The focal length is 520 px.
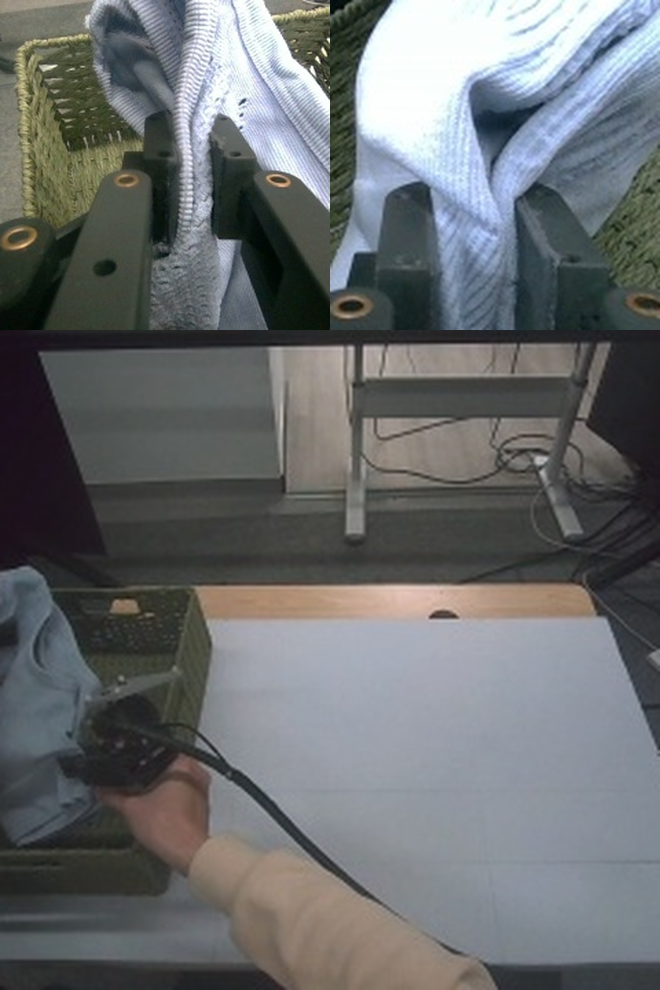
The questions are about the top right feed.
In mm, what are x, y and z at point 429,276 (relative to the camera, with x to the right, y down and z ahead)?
(-10, 16, 74)

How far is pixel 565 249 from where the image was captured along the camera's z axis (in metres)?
0.081

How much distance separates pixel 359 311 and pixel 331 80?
0.662 feet

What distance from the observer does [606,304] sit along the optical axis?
0.240 ft

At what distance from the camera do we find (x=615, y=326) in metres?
0.068

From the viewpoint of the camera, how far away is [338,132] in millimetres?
264

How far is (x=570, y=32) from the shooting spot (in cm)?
9.3

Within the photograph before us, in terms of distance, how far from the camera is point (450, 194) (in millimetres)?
90

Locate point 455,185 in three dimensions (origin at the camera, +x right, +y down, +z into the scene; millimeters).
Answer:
(-7, 4, 90)

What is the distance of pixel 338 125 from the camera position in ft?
0.857

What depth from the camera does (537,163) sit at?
97 mm

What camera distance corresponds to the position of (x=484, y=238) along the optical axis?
90 millimetres

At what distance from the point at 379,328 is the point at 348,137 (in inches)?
8.53

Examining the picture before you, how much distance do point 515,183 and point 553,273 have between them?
2.3 centimetres

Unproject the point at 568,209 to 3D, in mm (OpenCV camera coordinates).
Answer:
(12, 8, 94)
